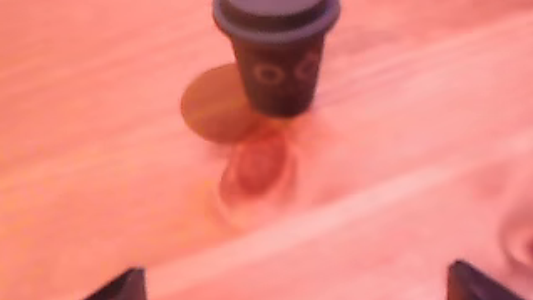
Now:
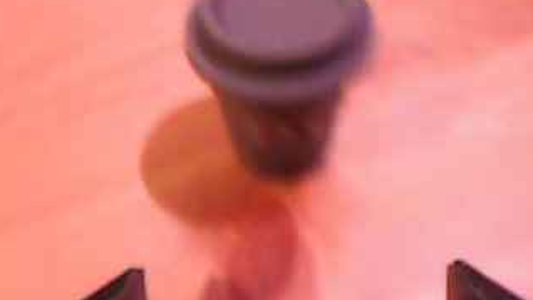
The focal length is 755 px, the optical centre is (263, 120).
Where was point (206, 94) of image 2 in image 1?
[230, 60]
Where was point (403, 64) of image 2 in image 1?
[373, 45]
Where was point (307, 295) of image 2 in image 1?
[290, 185]
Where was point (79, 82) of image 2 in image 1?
[140, 52]
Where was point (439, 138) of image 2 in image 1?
[394, 92]
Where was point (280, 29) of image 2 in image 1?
[274, 0]
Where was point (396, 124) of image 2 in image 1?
[363, 83]
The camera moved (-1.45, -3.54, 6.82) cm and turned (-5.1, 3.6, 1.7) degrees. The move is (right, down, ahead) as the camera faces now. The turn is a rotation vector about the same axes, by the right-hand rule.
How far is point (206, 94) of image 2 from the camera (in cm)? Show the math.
Match in image 1: (230, 60)
Lens distortion: small
Corrected for the turn = (230, 60) rotated by (5.1, -3.6, -1.7) degrees = (179, -7)
Disparity in y = -7 - 94 = -101 px
Pixels from centre = -7 - 120 = -127 px
Depth = (focal length * move down - pixels from centre * move ahead) / disparity = (755 * (-3.54) - (-127) * 6.82) / (-101) = (-2672.7 - (-866.14)) / (-101) = -1806.56 / (-101) = 17.9 cm
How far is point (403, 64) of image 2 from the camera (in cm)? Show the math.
Match in image 1: (373, 45)
Lens distortion: small
Corrected for the turn = (373, 45) rotated by (5.1, -3.6, -1.7) degrees = (323, -25)
Disparity in y = -25 - 64 = -89 px
Pixels from centre = -25 - 120 = -145 px
Depth = (focal length * move down - pixels from centre * move ahead) / disparity = (755 * (-3.54) - (-145) * 6.82) / (-89) = (-2672.7 - (-988.9)) / (-89) = -1683.8 / (-89) = 18.9 cm
